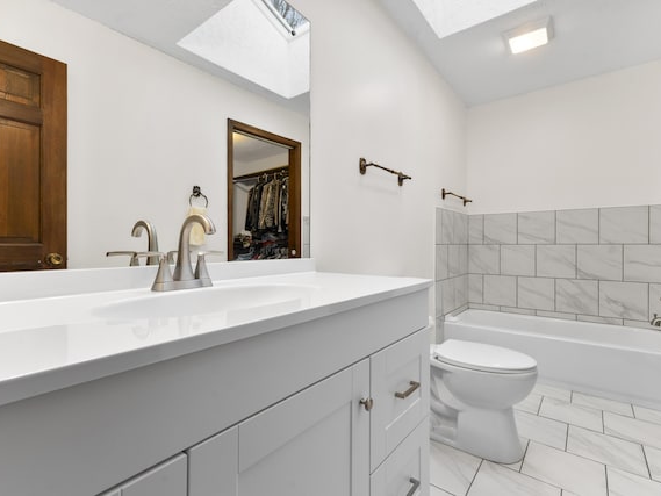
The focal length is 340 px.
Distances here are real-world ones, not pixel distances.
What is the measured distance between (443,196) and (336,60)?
1.42 m

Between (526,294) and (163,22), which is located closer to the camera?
(163,22)

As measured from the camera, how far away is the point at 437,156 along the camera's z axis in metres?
2.58

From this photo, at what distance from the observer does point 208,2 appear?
3.77 feet

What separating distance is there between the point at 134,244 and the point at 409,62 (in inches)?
79.4

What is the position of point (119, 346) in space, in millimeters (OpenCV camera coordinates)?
(-247, 116, 409)

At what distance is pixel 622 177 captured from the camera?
253 cm

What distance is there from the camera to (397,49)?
2.07 meters

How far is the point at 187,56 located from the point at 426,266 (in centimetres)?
187

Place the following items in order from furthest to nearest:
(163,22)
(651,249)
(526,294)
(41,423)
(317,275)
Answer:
(526,294) > (651,249) > (317,275) > (163,22) > (41,423)

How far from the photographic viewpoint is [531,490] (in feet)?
4.43

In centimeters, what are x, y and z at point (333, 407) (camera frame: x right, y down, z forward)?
(1, 33, 71)

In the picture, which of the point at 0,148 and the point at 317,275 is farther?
the point at 317,275

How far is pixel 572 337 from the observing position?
2605mm

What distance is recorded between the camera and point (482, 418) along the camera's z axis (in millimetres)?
1595

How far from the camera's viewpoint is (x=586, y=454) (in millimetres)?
1565

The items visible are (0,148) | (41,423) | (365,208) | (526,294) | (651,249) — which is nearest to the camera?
(41,423)

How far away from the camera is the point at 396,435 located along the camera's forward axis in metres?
0.94

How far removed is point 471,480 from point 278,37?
2017mm

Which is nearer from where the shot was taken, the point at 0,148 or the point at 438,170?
the point at 0,148

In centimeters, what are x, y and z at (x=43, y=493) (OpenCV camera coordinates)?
(-29, 25, 36)

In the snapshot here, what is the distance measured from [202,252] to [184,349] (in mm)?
618

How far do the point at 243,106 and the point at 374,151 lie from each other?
2.69 feet
